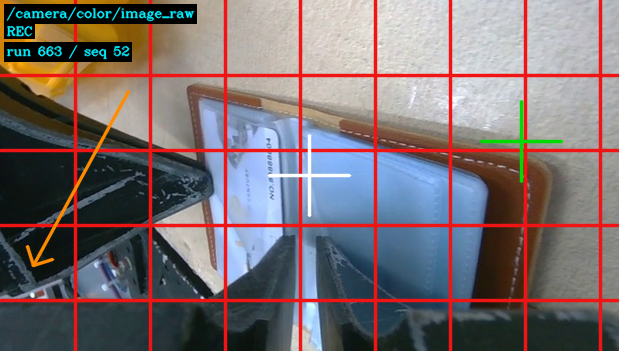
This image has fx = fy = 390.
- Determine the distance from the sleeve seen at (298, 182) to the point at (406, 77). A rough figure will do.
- 6 centimeters
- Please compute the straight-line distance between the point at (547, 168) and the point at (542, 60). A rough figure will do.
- 2 centimeters
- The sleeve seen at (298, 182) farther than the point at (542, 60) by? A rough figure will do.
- 6 centimeters
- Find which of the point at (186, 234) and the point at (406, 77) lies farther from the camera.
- the point at (186, 234)
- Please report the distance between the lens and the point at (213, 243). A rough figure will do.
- 21 centimeters
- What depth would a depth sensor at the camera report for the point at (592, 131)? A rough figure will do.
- 8 centimeters
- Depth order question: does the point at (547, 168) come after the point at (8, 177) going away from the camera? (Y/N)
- N
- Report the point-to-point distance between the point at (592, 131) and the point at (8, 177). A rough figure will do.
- 18 centimeters
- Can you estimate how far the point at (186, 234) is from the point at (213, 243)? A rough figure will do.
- 6 centimeters
